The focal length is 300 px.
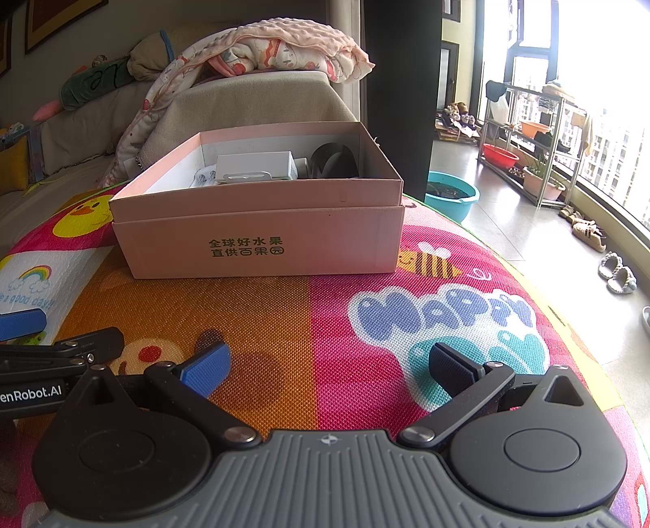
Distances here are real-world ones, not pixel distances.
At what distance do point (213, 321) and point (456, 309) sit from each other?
0.498ft

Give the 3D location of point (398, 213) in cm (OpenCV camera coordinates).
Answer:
(4.2, -3.7, 17.9)

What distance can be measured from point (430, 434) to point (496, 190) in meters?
2.162

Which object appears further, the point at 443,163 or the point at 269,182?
the point at 443,163

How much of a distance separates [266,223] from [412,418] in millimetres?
136

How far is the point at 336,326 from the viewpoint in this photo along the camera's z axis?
172 millimetres

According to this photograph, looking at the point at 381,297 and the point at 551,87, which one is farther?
the point at 551,87

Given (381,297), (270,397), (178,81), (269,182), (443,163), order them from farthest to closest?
(443,163) → (178,81) → (381,297) → (269,182) → (270,397)

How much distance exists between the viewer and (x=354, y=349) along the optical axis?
0.522ft

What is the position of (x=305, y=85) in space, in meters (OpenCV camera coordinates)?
(-0.034, -0.271, 0.376)

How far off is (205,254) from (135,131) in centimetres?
43.9

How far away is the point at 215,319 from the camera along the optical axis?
176 millimetres

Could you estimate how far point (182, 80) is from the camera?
38.6cm

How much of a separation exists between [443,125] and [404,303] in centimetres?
329.4

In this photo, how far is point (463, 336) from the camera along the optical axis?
0.537 feet

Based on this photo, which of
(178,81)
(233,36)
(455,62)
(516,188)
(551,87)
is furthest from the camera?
(455,62)

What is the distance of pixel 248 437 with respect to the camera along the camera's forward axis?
5.5cm

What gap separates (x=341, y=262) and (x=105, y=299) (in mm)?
182

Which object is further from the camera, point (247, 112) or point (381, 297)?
point (247, 112)

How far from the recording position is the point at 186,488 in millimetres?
38

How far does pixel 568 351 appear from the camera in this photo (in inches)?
6.36

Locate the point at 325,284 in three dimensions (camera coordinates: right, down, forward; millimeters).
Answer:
(-3, 7, 201)

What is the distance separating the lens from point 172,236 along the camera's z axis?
18.1 cm
